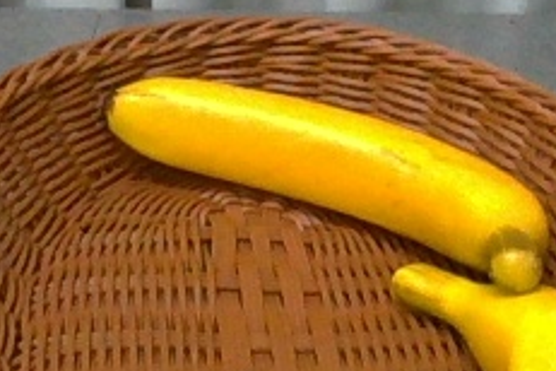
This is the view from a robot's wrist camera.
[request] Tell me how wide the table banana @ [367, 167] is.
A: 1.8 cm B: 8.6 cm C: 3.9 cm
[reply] C
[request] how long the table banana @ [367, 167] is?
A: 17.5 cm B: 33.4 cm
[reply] A
